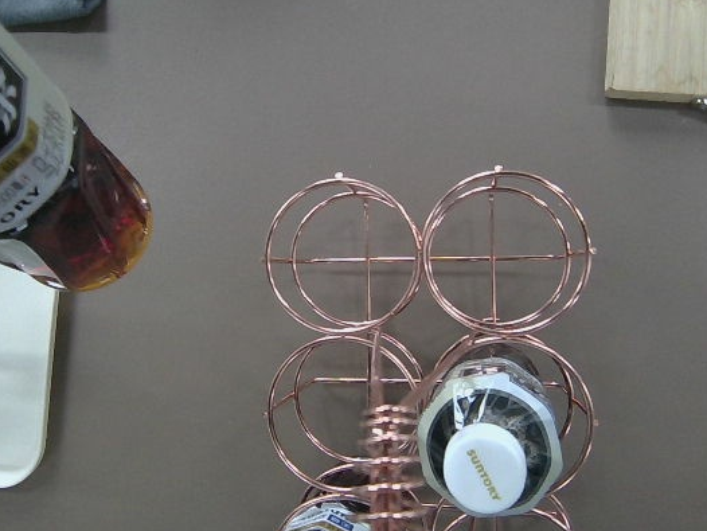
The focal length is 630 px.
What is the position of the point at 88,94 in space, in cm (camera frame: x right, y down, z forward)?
(-21.9, -14.1, 51.0)

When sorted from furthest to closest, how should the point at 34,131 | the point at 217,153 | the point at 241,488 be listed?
1. the point at 217,153
2. the point at 241,488
3. the point at 34,131

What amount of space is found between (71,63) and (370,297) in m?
0.317

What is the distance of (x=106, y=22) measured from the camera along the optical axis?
516 mm

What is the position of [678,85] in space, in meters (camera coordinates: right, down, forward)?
(0.230, -0.128, 0.449)

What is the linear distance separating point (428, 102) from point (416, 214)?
8.7 cm

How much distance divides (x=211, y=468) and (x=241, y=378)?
0.070 meters

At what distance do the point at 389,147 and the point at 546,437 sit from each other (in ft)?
0.910

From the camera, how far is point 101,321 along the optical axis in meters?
0.488

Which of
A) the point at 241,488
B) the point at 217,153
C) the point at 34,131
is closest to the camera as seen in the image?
the point at 34,131

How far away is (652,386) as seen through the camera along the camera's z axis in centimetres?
44.0

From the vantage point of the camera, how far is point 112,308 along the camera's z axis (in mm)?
488

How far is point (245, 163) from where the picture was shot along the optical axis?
49.0cm

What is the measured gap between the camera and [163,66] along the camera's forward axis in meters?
0.506

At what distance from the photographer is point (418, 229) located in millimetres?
470

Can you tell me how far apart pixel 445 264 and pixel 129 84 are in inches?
11.60

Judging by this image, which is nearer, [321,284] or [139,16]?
[321,284]

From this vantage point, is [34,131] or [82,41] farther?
[82,41]

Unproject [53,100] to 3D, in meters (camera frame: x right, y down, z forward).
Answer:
(-0.096, -0.053, 0.197)

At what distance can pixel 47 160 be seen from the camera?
196 mm

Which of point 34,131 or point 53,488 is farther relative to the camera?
point 53,488

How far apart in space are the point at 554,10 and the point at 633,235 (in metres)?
0.180

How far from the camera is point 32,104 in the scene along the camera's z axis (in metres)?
0.184
